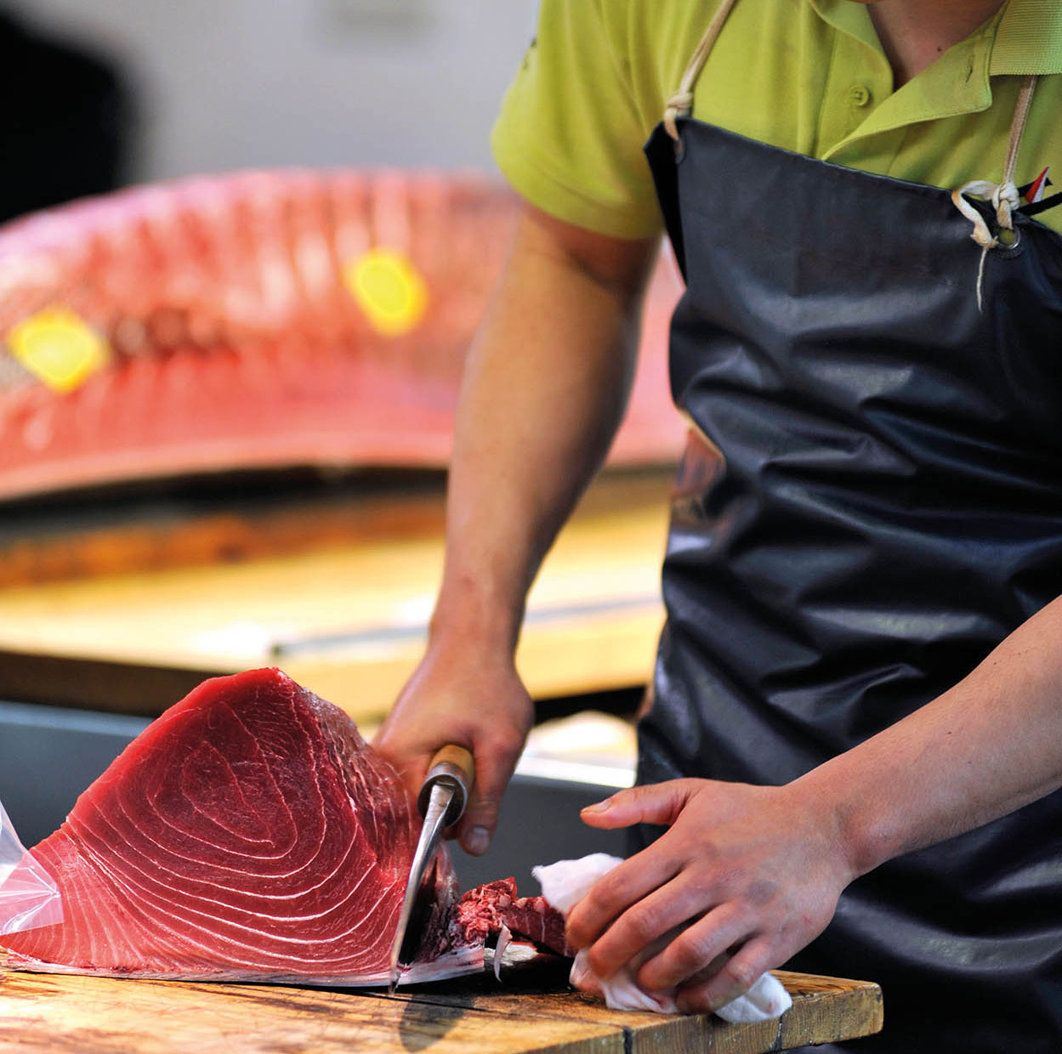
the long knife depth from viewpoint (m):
1.53
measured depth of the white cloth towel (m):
1.40
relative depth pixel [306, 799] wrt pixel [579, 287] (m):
-0.33
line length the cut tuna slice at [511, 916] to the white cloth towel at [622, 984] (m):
0.15
